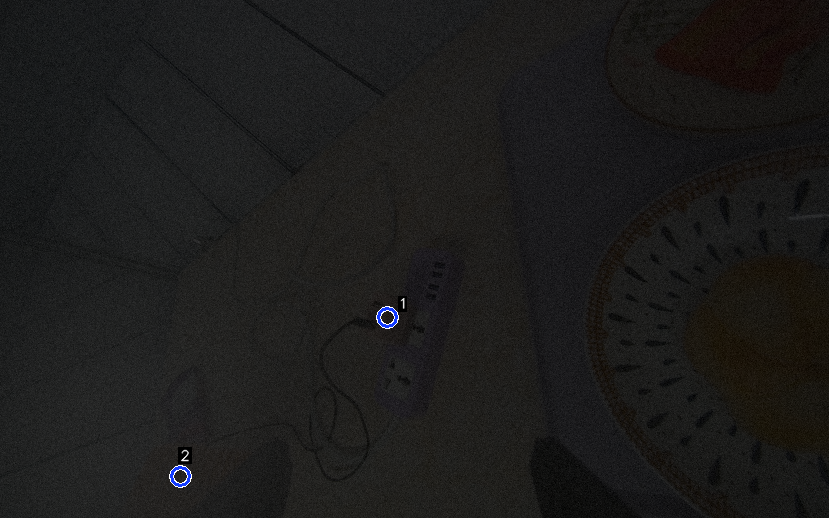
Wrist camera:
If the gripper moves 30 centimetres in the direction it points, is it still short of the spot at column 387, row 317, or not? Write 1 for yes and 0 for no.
0

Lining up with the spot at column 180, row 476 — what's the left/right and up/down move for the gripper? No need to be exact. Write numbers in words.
Twenty-five centimetres left, twenty-three centimetres down.

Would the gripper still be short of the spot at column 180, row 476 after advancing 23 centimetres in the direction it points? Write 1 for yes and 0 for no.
0

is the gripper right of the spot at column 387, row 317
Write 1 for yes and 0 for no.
1

